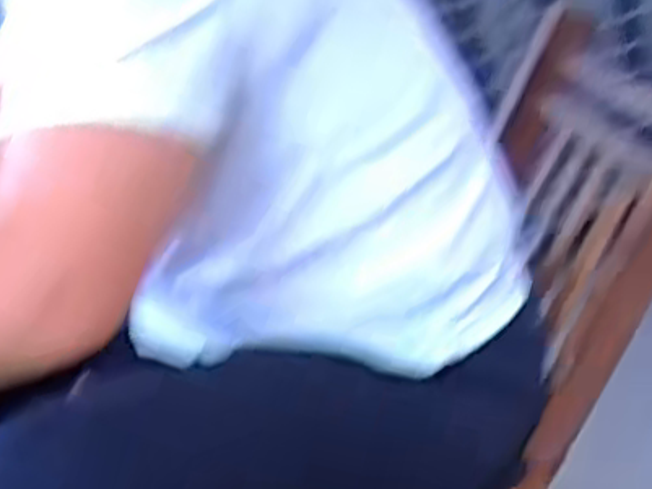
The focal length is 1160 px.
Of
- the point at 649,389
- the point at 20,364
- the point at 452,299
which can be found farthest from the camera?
the point at 649,389

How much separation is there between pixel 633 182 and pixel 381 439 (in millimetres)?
316

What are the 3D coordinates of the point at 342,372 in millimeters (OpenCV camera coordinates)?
(13, 103, 927)

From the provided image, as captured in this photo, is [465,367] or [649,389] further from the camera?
[649,389]

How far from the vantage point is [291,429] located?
97.1 cm

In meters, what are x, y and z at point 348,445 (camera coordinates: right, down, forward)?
(0.020, 0.174, 0.996)

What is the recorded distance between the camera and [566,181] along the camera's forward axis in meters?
1.053

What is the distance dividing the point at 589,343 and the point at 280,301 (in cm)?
28.9

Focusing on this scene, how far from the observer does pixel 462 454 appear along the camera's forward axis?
1022 millimetres

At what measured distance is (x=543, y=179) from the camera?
1.051 m

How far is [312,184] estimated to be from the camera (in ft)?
2.983

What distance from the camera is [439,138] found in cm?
91.1

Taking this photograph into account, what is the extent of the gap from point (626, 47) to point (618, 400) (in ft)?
1.656

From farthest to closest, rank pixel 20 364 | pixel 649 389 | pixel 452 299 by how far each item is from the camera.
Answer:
pixel 649 389 > pixel 452 299 > pixel 20 364

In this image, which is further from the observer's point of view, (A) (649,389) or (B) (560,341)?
(A) (649,389)

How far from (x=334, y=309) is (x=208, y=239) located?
127mm

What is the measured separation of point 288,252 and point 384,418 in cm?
16.1

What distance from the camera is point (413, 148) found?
0.903m

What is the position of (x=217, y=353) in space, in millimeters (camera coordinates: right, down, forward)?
(-83, 84, 901)

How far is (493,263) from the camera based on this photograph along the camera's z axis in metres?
0.945

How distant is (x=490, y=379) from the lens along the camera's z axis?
0.952 meters

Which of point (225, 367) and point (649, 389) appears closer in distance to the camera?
point (225, 367)

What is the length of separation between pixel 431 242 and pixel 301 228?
4.37 inches
